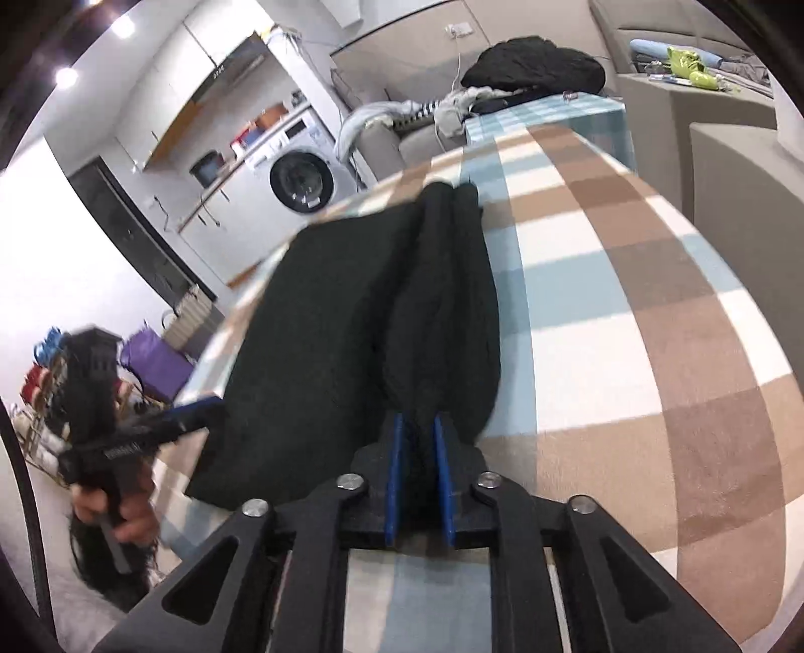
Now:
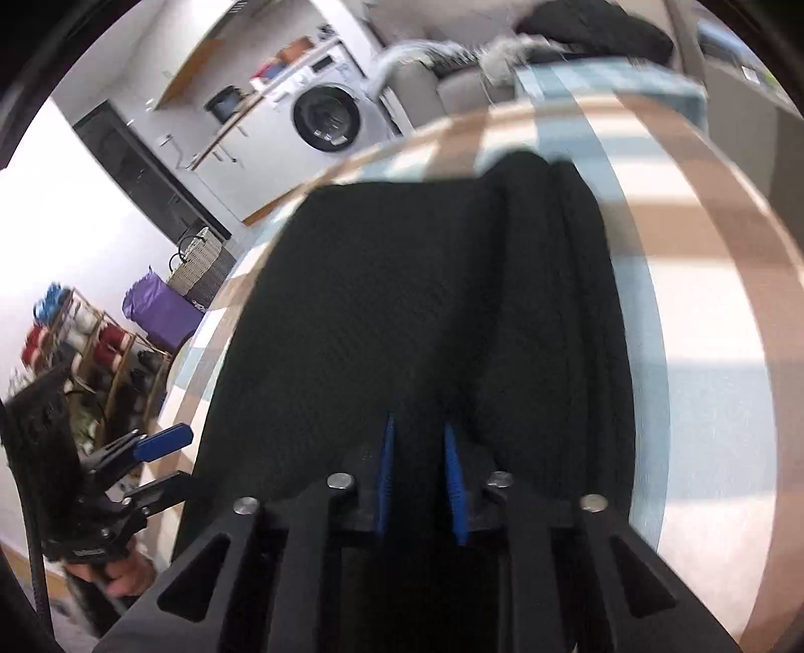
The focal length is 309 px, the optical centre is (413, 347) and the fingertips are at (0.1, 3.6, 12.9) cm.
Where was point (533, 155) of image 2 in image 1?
[442, 184]
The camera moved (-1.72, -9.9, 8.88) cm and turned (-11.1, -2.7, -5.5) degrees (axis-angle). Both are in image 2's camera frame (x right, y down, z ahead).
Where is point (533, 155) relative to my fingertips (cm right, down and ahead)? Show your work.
In image 1: (442, 184)
Lens distortion: too large to triangulate
Estimated depth ≈ 18.9 cm
Right of the camera ≈ 9.1 cm
Down from the camera ≈ -14.6 cm
Offset = (right, down, depth) - fingertips = (9.1, -14.6, 18.9) - (0.1, 3.6, 12.9) = (9.0, -18.2, 6.0) cm
Between the fingers? no
